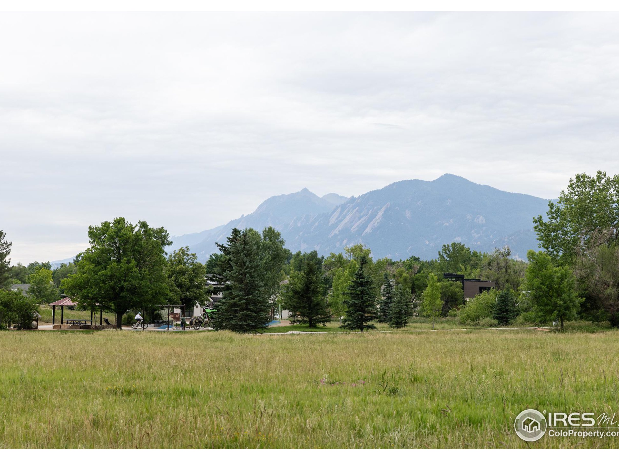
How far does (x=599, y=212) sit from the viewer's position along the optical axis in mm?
55651

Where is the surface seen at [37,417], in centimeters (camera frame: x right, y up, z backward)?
(-437, -299, -764)

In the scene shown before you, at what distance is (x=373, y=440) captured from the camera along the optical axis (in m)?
6.31

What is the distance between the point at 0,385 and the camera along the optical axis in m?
10.7

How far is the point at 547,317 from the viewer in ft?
146

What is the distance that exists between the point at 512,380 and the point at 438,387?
1839 millimetres

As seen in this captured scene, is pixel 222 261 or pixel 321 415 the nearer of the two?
pixel 321 415

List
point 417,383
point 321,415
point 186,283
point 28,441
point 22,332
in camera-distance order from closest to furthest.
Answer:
point 28,441
point 321,415
point 417,383
point 22,332
point 186,283

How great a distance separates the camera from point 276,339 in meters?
29.8

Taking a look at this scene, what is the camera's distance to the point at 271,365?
45.6 ft

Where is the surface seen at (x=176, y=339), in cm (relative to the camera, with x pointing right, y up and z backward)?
(-795, -641, -2830)

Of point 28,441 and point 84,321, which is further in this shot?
point 84,321

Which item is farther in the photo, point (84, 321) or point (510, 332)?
point (84, 321)

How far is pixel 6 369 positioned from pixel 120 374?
3.82 metres

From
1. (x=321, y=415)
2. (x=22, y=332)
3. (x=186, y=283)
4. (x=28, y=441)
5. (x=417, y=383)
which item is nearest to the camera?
(x=28, y=441)

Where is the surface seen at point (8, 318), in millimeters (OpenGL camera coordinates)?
(-26330, -7602, -41648)

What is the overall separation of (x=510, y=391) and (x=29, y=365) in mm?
12999

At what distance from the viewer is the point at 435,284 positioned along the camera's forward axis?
70072 mm

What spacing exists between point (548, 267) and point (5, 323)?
50076 mm

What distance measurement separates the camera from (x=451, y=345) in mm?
22803

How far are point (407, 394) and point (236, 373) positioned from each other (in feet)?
15.8

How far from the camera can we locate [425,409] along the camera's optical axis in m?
7.96

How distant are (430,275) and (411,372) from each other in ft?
203
